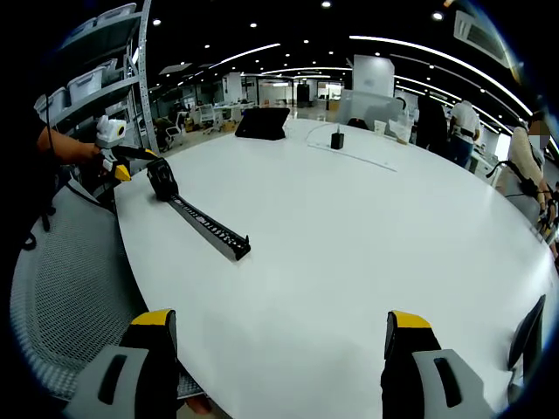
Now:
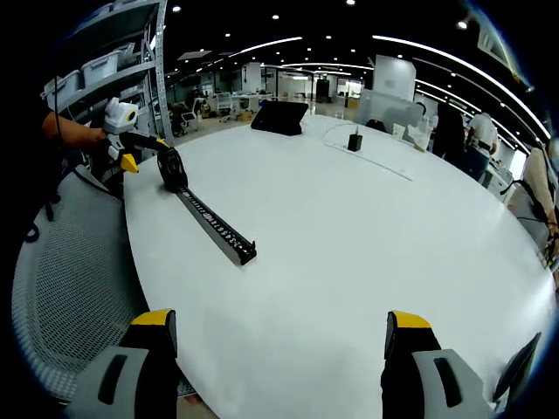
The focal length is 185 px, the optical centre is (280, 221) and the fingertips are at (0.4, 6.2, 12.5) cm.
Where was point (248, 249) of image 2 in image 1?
[242, 244]
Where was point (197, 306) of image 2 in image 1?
[196, 309]
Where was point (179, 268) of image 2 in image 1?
[176, 269]
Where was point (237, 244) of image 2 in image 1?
[231, 241]
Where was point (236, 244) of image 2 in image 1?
[230, 241]
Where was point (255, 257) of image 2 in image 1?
[249, 252]
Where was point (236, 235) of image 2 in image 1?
[229, 233]
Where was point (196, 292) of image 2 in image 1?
[194, 291]
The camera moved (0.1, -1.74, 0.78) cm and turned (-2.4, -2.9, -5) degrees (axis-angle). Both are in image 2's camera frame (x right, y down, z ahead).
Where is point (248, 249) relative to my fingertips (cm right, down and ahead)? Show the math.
Same point in image 1: (242, 244)
Lens distortion: small
With the camera's turn undone = (242, 244) rotated by (2.4, 2.9, 5) degrees = (250, 233)
Disparity in y = 233 - 249 = -16 px
Pixels from centre = 233 - 221 = 12 px
Depth = (focal length * move down - pixels from centre * move ahead) / disparity = (185 * (-1.74) - 12 * 0.78) / (-16) = (-321.9 - 9.36) / (-16) = -331.26 / (-16) = 20.7 cm
Right of the camera = (x - centre x) * depth / focal length = (248 - 280) * 20.7 / 185 = -3.6 cm
Down from the camera = (y - centre y) * depth / focal length = (249 - 221) * 20.7 / 185 = 3.1 cm
Offset = (right, down, depth) - fingertips = (-3.6, 3.1, 20.7) - (0.4, 6.2, 12.5) = (-4.0, -3.1, 8.2) cm
Between the fingers? no
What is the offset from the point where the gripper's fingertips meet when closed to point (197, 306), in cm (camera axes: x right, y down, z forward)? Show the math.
Same point in image 1: (196, 309)
Lens distortion: too large to triangulate
Depth ~ 16.5 cm
Right of the camera ~ -8.7 cm
Down from the camera ~ 8.9 cm
Offset = (right, down, depth) - fingertips = (-8.7, 8.9, 16.5) - (0.4, 6.2, 12.5) = (-9.1, 2.7, 4.0) cm
Between the fingers? no
